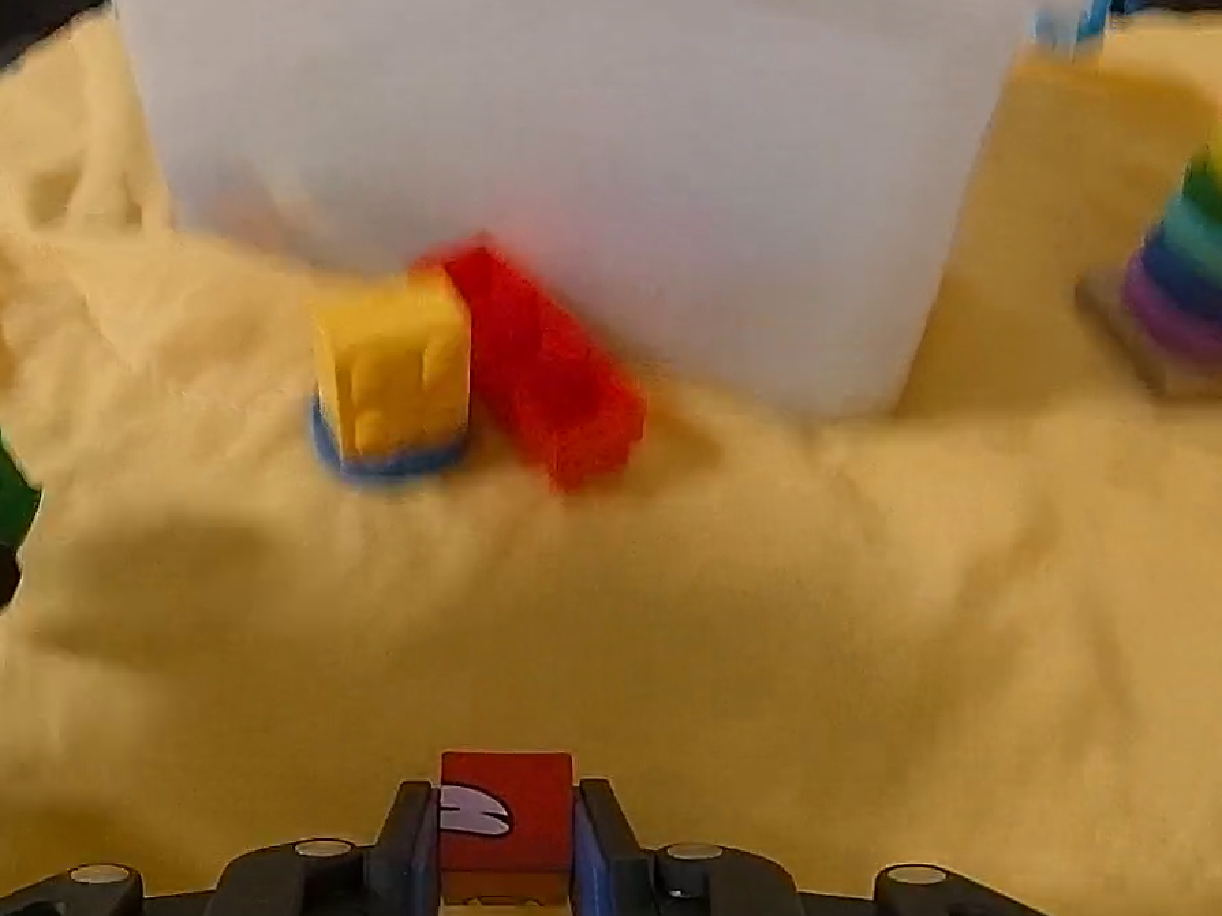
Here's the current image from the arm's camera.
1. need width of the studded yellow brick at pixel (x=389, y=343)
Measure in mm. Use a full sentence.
From the image, the width of the studded yellow brick at pixel (x=389, y=343) is estimated at 32 mm.
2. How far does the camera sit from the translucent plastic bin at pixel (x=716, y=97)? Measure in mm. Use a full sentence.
Seen from the camera, the translucent plastic bin at pixel (x=716, y=97) lies at a depth of 186 mm.
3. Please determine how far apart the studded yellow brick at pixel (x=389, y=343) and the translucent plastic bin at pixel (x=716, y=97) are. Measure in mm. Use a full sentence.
Going straight from the studded yellow brick at pixel (x=389, y=343) to the translucent plastic bin at pixel (x=716, y=97) covers 83 mm.
